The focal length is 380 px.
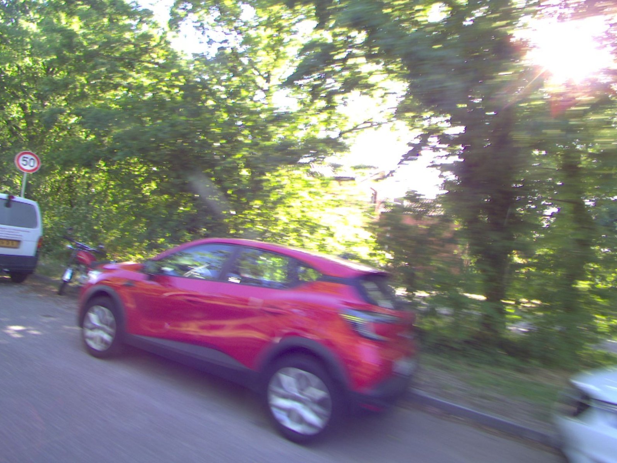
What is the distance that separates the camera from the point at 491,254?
7.25m

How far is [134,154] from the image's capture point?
315 inches

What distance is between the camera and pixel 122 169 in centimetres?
1151

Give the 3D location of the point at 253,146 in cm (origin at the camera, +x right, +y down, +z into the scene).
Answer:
(-117, -172, 803)

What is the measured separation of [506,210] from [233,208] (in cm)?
528

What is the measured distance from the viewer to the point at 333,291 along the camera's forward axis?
3310mm

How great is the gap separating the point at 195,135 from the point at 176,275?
4.62 meters

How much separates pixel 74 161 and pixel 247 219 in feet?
17.3

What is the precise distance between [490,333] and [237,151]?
18.4 ft

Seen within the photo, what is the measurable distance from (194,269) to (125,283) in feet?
2.74

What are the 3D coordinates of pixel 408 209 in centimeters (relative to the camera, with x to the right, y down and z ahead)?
(188, -39, 725)

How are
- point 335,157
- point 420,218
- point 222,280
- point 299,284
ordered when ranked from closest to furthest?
point 299,284 → point 222,280 → point 420,218 → point 335,157

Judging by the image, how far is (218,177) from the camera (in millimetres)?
7917

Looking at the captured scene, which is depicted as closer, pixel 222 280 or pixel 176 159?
pixel 222 280

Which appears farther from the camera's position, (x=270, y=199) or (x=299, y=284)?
(x=270, y=199)

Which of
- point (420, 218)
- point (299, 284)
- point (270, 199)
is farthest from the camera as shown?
point (270, 199)

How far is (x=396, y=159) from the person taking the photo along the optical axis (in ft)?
20.0

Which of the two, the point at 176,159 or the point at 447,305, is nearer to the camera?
the point at 447,305

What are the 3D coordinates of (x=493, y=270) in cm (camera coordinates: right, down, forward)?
(344, 70, 723)

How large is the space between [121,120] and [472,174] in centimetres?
744

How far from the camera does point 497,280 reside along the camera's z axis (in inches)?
284

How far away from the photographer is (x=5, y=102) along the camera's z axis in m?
12.2

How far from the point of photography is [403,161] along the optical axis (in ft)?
19.3
